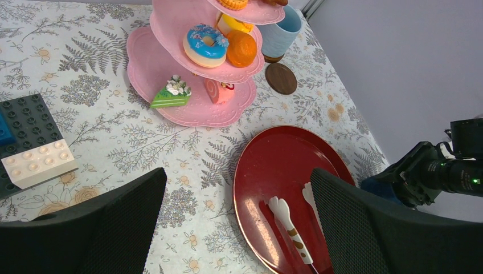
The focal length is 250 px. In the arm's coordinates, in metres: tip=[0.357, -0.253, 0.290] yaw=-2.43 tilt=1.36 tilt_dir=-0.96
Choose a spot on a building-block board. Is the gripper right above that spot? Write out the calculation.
Building-block board: at (41, 164)
Where the gripper would land: (162, 223)
Gap right in the picture ~ -0.160 m
Gap up in the picture ~ 0.053 m
Picture right, in the arm's axes = (cos(yaw), sin(yaw)) = (cos(-2.43), sin(-2.43)) = (-0.757, -0.653)
Picture up, in the arm's axes = (-sin(yaw), cos(yaw)) = (0.653, -0.757)
Move = gap right * picture right + gap up * picture up = -0.160 * (-0.757, -0.653) + 0.053 * (0.653, -0.757) = (0.156, 0.064) m
Target = tip + move = (0.357, -0.253) + (0.156, 0.064) = (0.513, -0.189) m
Distance to move = sqrt(0.156**2 + 0.064**2) = 0.169 m
Lined up (within 0.02 m)? 0.169 >= 0.02, so no
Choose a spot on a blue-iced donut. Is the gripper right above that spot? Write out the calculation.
Blue-iced donut: at (207, 54)
Where the gripper would land: (162, 223)
Gap right in the picture ~ 0.008 m
Gap up in the picture ~ 0.223 m
Picture right, in the arm's axes = (cos(yaw), sin(yaw)) = (cos(-2.43), sin(-2.43)) = (-0.757, -0.653)
Picture up, in the arm's axes = (-sin(yaw), cos(yaw)) = (0.653, -0.757)
Move = gap right * picture right + gap up * picture up = 0.008 * (-0.757, -0.653) + 0.223 * (0.653, -0.757) = (0.140, -0.174) m
Target = tip + move = (0.357, -0.253) + (0.140, -0.174) = (0.497, -0.427) m
Distance to move = sqrt(0.140**2 + (-0.174)**2) = 0.223 m
Lined up (within 0.02 m)? 0.223 >= 0.02, so no
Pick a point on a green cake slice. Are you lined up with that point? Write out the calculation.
Green cake slice: at (173, 96)
Where the gripper would land: (162, 223)
Gap right in the picture ~ -0.018 m (as if seen from straight overhead; perspective puts the point's pixel right of the landing spot)
Gap up in the picture ~ 0.199 m
Picture right, in the arm's axes = (cos(yaw), sin(yaw)) = (cos(-2.43), sin(-2.43)) = (-0.757, -0.653)
Picture up, in the arm's axes = (-sin(yaw), cos(yaw)) = (0.653, -0.757)
Move = gap right * picture right + gap up * picture up = -0.018 * (-0.757, -0.653) + 0.199 * (0.653, -0.757) = (0.144, -0.139) m
Target = tip + move = (0.357, -0.253) + (0.144, -0.139) = (0.501, -0.392) m
Distance to move = sqrt(0.144**2 + (-0.139)**2) = 0.200 m
Lined up (within 0.02 m)? 0.200 >= 0.02, so no
